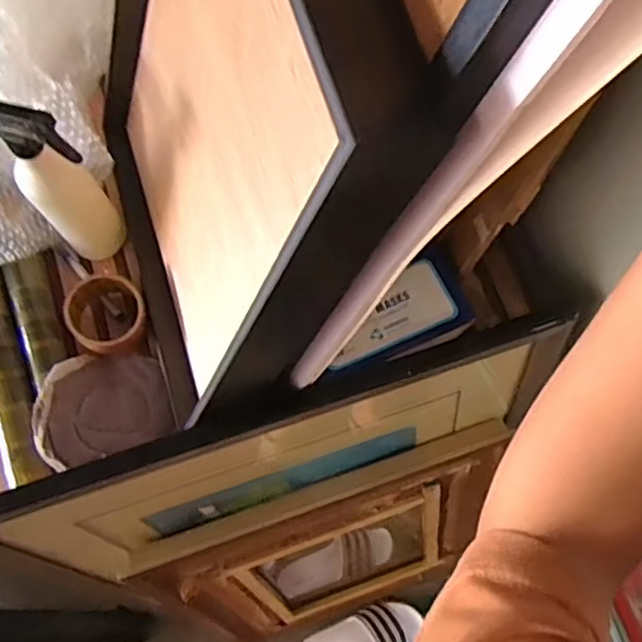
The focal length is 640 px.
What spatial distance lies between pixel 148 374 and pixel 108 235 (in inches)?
7.04

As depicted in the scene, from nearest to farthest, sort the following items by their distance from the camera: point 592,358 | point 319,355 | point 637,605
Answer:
point 592,358
point 319,355
point 637,605

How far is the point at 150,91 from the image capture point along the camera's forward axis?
0.730 meters

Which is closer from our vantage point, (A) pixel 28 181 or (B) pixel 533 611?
(B) pixel 533 611

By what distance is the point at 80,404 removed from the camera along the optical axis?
705 millimetres

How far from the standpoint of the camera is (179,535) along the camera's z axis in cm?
83.4

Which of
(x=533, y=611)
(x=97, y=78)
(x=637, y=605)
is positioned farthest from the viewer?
(x=637, y=605)

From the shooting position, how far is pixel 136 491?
31.85 inches

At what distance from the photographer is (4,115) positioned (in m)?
0.612

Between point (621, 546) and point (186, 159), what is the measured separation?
53.7 centimetres

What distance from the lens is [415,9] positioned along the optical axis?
352mm

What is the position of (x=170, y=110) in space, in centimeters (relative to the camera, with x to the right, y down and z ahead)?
(-15.0, -20.9, 67.5)

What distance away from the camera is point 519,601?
243 mm

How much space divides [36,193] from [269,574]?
41.19 inches

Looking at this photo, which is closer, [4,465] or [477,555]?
[477,555]

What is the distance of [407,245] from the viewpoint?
0.417 m

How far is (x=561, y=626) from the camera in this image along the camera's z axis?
0.236m

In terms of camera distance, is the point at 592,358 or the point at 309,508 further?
the point at 309,508

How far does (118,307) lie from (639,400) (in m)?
0.642

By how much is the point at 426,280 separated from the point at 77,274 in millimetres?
424

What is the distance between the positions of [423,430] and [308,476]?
0.162 m

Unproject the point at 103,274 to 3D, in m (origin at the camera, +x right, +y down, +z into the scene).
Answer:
(-0.246, -0.051, 0.748)

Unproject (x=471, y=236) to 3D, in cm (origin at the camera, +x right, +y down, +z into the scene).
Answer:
(15.3, -8.4, 65.7)
